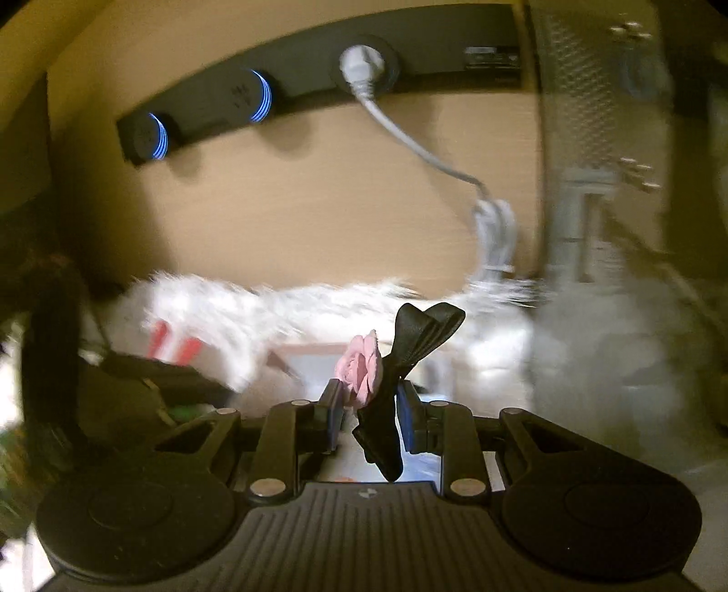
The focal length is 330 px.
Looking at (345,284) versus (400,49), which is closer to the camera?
(400,49)

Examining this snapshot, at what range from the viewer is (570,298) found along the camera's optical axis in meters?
0.251

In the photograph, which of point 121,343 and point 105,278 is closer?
point 121,343

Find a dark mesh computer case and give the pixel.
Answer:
[587, 136]

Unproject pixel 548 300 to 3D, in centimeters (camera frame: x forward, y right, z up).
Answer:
(28.4, 15.9, -0.5)

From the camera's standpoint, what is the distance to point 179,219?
1.322 feet

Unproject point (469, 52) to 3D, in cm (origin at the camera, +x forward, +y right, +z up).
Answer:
(23.7, 8.3, 21.7)

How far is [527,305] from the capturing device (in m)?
0.325

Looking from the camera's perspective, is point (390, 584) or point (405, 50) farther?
point (405, 50)

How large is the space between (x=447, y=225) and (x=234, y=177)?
0.830ft

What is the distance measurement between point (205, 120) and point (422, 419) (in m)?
0.378

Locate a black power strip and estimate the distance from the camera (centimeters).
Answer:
[281, 100], 29.0 centimeters

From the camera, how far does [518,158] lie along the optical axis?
29.8cm

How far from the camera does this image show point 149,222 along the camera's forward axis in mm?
412

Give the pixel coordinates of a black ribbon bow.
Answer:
(422, 337)

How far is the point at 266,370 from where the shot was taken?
0.346 m

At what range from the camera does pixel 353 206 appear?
0.360 meters

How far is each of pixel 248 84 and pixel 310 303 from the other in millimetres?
260

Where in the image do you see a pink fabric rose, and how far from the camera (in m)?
(361, 370), 0.124 m

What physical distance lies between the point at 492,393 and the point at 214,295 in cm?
34.9

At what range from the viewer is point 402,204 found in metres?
0.349
